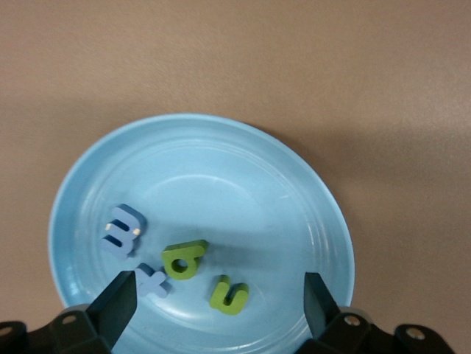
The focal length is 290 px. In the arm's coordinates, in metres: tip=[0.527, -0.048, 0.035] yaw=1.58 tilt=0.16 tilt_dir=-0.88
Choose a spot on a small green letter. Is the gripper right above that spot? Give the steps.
Small green letter: at (187, 252)
Spot straight below the gripper: (229, 258)
Error right in the image ≈ -0.028 m
Error up in the image ≈ 0.007 m
Image right, in the arm's axes = (cos(yaw), sin(yaw)) = (cos(1.58), sin(1.58)) = (-0.009, 1.000)
Image up, in the arm's axes = (-sin(yaw), cos(yaw)) = (-1.000, -0.009)
Move = error right * image right + error up * image up = -0.028 * (-0.009, 1.000) + 0.007 * (-1.000, -0.009) = (-0.007, -0.028) m
New position = tip + move = (0.527, -0.048) + (-0.007, -0.028) = (0.520, -0.076) m
Distance to move = sqrt((-0.007)^2 + (-0.028)^2) = 0.029 m
Lined up (within 0.02 m)? 0.029 >= 0.02, so no
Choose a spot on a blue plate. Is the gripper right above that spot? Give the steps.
Blue plate: at (211, 178)
Spot straight below the gripper: (229, 258)
Error right in the image ≈ -0.010 m
Error up in the image ≈ 0.057 m
Image right, in the arm's axes = (cos(yaw), sin(yaw)) = (cos(1.58), sin(1.58)) = (-0.009, 1.000)
Image up, in the arm's axes = (-sin(yaw), cos(yaw)) = (-1.000, -0.009)
Move = error right * image right + error up * image up = -0.010 * (-0.009, 1.000) + 0.057 * (-1.000, -0.009) = (-0.057, -0.011) m
New position = tip + move = (0.527, -0.048) + (-0.057, -0.011) = (0.470, -0.059) m
Distance to move = sqrt((-0.057)^2 + (-0.011)^2) = 0.058 m
Lined up (within 0.02 m)? 0.058 >= 0.02, so no
